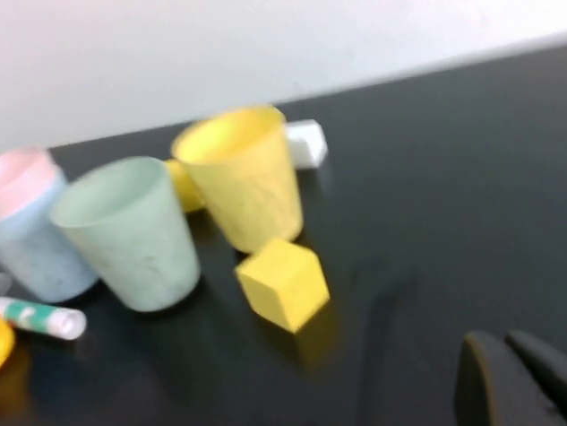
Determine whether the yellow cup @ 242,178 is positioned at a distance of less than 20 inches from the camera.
Yep.
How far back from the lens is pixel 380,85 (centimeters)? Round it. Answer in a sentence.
Pixel 380,85 has a depth from the camera of 55 centimeters.
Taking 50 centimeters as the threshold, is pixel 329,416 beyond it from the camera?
Nope.
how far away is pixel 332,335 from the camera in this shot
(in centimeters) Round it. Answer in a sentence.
Pixel 332,335 appears at a camera distance of 30 centimeters.
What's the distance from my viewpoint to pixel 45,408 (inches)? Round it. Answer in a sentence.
In this image, the depth of pixel 45,408 is roughly 12 inches.
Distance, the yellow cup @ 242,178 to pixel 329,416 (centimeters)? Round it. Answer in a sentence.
The estimated distance from pixel 329,416 to the yellow cup @ 242,178 is 15 centimeters.
